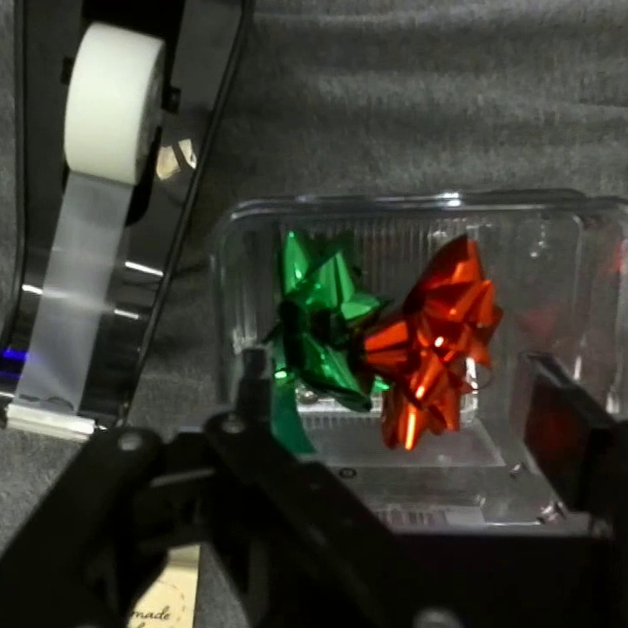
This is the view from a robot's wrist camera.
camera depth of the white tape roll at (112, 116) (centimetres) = 17.6
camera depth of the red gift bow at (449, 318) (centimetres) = 18.5
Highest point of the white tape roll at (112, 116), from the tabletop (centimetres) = 5.9
